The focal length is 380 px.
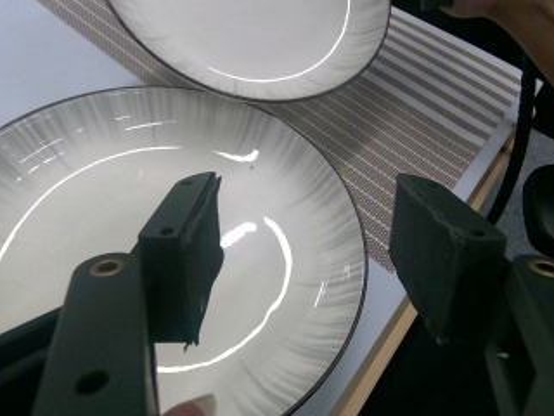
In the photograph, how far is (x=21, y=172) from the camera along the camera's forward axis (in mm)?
180

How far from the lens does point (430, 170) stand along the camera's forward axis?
0.267 metres

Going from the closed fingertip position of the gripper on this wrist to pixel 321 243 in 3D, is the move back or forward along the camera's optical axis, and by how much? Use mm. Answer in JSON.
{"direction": "forward", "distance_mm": 80}

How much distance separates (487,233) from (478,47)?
0.404m

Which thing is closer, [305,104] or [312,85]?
[312,85]

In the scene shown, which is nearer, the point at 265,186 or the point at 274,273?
the point at 274,273

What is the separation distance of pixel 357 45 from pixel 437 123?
10.0 centimetres

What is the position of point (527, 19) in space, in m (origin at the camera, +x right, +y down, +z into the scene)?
(0.168, -0.126, 0.248)

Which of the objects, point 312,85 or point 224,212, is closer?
point 224,212

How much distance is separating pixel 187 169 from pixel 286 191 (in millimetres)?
58

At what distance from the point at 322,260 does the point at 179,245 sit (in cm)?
11.6

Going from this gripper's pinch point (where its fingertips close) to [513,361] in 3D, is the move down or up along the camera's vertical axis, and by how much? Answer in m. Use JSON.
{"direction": "down", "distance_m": 0.033}

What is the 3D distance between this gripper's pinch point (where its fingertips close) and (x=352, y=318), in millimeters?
67

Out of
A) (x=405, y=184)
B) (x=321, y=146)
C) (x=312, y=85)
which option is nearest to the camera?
(x=405, y=184)

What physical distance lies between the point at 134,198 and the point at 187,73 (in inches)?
3.03

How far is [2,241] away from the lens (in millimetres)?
165

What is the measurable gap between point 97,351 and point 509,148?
347 mm

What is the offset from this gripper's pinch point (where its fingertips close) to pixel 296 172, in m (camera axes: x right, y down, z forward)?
(0.005, -0.015, 0.099)

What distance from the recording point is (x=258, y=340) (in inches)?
6.39

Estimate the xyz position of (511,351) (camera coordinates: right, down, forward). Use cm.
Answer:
(4.5, 2.7, 7.0)

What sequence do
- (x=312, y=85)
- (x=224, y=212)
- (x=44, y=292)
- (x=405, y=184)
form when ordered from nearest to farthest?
(x=405, y=184)
(x=44, y=292)
(x=224, y=212)
(x=312, y=85)

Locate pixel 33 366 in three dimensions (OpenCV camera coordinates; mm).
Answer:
(-42, 28, 65)

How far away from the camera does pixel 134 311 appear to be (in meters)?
0.061

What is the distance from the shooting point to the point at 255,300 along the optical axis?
176mm

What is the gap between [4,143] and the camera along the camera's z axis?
17.6 cm

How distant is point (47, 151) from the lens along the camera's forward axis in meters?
0.189

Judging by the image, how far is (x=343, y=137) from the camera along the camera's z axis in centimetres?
27.2
